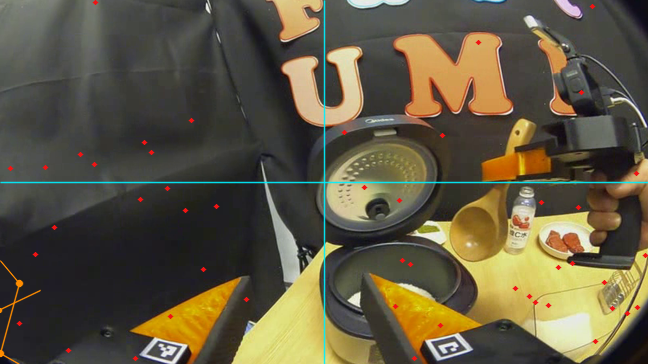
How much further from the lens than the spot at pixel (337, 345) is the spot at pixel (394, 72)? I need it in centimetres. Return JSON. {"value_cm": 42.4}
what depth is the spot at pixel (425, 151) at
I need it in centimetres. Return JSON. {"value_cm": 35.5}
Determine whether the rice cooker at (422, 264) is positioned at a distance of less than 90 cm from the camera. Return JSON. {"value": true}
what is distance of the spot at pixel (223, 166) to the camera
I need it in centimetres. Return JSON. {"value_cm": 89.2}
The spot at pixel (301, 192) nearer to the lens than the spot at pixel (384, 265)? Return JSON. {"value": false}
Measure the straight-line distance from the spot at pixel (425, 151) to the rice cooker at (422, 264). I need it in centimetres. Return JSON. {"value_cm": 23.2}
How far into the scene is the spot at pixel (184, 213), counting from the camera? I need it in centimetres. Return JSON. {"value_cm": 71.6}
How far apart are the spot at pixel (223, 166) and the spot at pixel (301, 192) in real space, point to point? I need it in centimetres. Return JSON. {"value_cm": 40.1}
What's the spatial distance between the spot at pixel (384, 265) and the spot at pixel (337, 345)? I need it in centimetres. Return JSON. {"value_cm": 19.6}
